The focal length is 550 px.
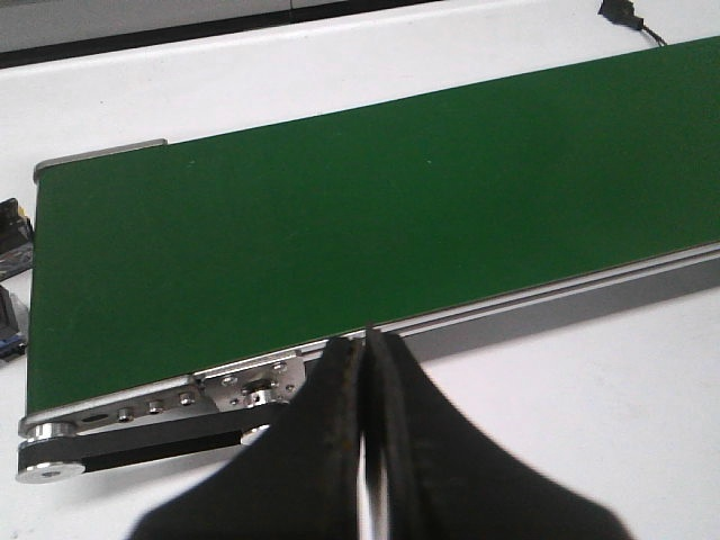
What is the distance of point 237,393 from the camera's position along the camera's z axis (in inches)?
11.20

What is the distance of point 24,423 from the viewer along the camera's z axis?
25.3cm

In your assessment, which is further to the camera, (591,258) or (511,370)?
(511,370)

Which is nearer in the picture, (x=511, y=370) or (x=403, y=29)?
(x=511, y=370)

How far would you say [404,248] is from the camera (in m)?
0.301

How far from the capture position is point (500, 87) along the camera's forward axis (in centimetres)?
36.5

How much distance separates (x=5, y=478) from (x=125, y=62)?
1.093ft

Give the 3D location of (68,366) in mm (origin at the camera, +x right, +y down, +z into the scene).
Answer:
(-141, 58, 267)

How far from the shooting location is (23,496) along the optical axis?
30.1cm

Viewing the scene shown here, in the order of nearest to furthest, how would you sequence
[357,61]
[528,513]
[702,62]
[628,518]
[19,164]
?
1. [528,513]
2. [628,518]
3. [702,62]
4. [19,164]
5. [357,61]

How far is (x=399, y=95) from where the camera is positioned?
46.2cm

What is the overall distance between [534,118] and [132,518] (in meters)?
0.327

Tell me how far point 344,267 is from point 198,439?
0.111 m

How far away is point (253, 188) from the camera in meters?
0.323

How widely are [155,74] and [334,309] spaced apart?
30.4 centimetres

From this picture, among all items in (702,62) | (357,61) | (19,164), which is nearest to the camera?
(702,62)

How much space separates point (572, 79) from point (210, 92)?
281mm

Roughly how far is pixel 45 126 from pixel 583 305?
16.58 inches

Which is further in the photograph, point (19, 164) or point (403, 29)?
point (403, 29)

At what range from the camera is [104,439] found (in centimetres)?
25.5

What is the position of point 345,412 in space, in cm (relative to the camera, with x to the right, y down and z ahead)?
(-0.2, 2.5, 8.4)

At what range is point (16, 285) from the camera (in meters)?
0.368

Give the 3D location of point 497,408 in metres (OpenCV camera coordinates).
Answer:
(0.080, 0.096, 0.324)
